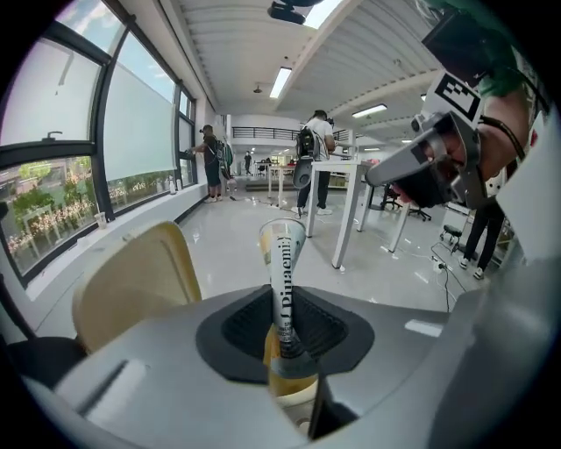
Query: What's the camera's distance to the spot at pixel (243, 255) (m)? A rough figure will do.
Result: About 1.08 metres from the camera.
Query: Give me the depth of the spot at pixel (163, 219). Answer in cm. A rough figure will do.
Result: Around 125 centimetres.
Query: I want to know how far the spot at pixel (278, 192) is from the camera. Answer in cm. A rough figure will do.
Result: It's 395 centimetres away.
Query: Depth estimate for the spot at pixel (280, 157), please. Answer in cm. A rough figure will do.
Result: I'd estimate 480 centimetres.
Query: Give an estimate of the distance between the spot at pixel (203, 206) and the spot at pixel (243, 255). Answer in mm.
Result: Close to 1862 millimetres.
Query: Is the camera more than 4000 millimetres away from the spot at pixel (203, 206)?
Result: No.
